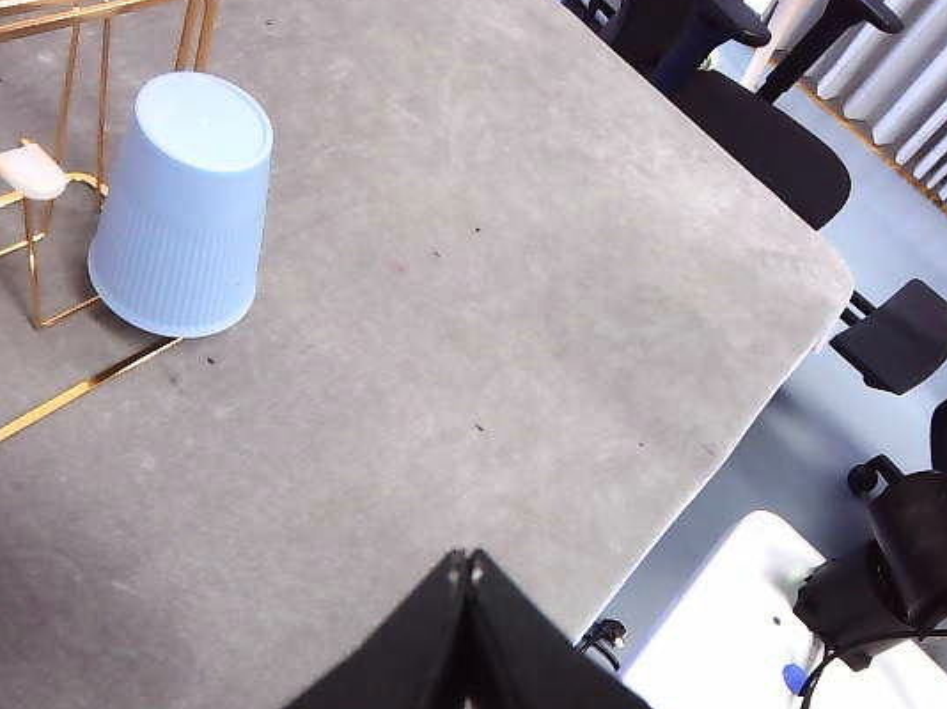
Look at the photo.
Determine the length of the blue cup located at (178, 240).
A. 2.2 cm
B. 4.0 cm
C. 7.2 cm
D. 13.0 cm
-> D
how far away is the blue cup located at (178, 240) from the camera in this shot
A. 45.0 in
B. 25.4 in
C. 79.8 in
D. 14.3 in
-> D
